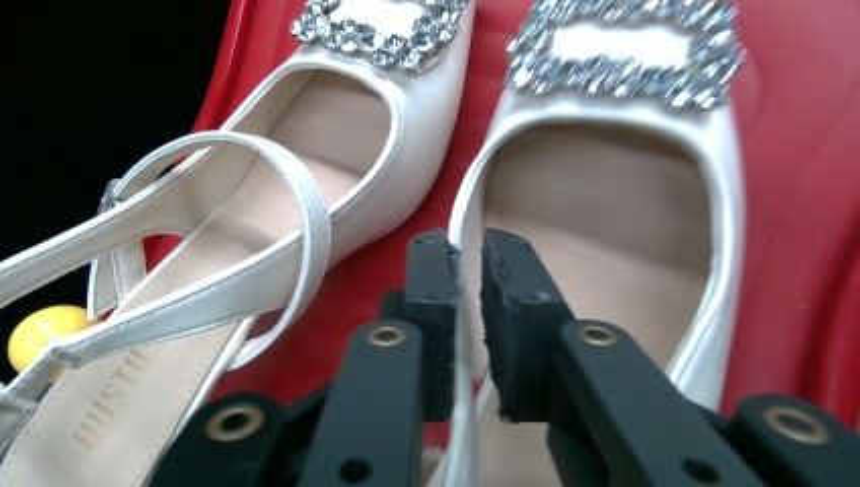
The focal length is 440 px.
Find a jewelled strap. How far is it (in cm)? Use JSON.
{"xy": [402, 53], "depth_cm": 14.0}
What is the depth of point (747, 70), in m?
0.142
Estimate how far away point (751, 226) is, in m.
0.135
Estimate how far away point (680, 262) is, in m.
0.133
